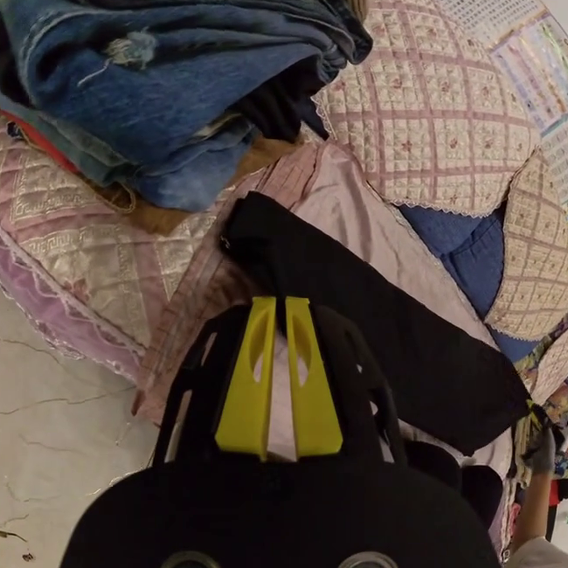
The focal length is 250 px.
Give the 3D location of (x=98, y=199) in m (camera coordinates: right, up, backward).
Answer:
(-0.222, 0.104, -0.236)

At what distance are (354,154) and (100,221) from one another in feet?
2.232

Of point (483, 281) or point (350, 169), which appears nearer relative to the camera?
point (350, 169)

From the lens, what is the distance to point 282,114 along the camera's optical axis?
0.911 feet

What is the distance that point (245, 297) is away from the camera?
30.2 centimetres

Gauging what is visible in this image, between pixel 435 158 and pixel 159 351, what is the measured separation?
85.6 centimetres

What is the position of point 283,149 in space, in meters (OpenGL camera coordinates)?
(0.000, 0.285, -0.481)

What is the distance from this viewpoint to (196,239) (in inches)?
11.70

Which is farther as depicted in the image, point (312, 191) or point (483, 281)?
point (483, 281)

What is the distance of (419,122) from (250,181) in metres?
0.578

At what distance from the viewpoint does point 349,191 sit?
0.572 metres

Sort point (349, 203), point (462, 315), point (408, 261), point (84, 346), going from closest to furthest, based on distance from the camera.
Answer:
1. point (84, 346)
2. point (349, 203)
3. point (408, 261)
4. point (462, 315)

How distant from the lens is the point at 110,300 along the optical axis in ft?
0.735

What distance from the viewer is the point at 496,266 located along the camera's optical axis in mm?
818

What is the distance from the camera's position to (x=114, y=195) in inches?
8.73

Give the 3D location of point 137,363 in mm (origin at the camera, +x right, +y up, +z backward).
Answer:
(-163, -87, -235)

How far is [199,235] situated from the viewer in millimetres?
302

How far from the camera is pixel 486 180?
2.148ft

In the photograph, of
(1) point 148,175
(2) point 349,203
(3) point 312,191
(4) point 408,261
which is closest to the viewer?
(1) point 148,175

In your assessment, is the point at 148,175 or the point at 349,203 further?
the point at 349,203

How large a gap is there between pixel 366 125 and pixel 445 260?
66.5cm

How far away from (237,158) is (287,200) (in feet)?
0.378

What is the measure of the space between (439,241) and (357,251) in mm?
554
